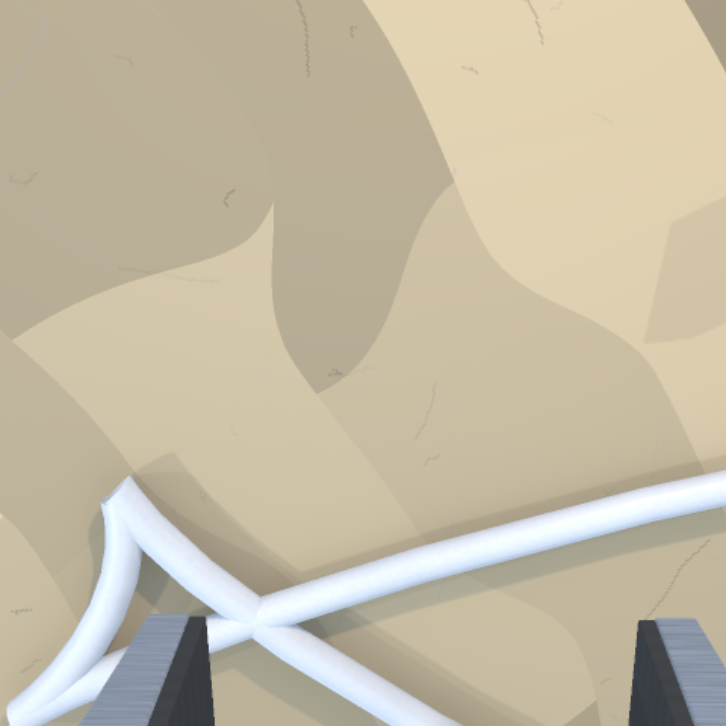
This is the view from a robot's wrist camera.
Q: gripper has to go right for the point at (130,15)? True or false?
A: False.
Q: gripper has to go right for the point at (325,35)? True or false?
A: False.
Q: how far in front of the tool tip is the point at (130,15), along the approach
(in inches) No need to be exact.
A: Roughly 3 in.
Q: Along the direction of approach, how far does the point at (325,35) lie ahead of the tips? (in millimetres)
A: Roughly 70 mm.
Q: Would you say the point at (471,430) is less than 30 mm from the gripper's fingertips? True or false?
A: False.
